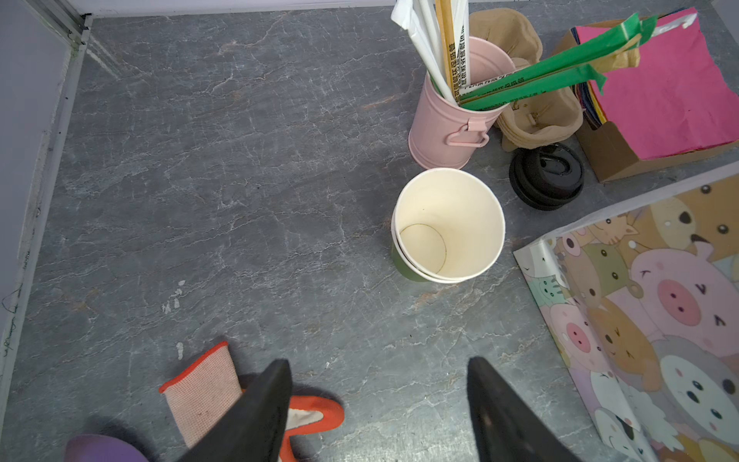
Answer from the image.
Would you say the white animal-print bag @ (659, 320) is left or right of the gripper? Right
remaining gripper advance to the white animal-print bag @ (659, 320)? 70 millimetres
